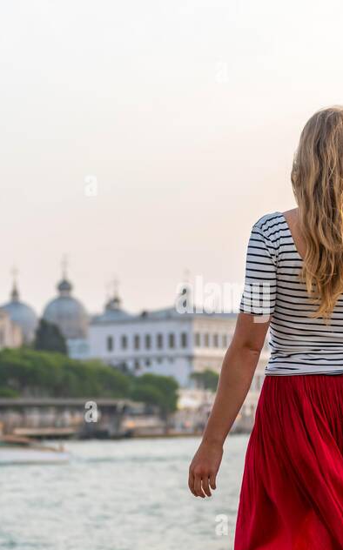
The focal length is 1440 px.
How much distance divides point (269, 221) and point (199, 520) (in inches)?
772

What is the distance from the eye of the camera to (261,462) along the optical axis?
125 inches

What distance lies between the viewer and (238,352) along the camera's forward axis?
3145 mm

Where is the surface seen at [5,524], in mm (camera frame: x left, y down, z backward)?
(2537, 3814, -21923)

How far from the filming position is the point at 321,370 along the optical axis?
10.4 ft

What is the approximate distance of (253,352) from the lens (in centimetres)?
317

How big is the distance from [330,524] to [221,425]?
0.32 metres

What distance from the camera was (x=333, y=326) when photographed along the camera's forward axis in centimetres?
316

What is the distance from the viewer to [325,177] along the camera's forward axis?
10.1ft

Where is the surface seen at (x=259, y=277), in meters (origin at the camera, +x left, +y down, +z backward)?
(-0.19, 0.00, -3.12)

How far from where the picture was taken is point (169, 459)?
52719 millimetres

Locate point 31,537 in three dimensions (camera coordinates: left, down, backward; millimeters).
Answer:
(1872, 3514, -19174)

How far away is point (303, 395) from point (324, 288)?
245 millimetres

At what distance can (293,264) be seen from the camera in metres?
3.12

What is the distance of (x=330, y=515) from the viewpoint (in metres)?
3.06

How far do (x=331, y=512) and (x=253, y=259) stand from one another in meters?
0.57
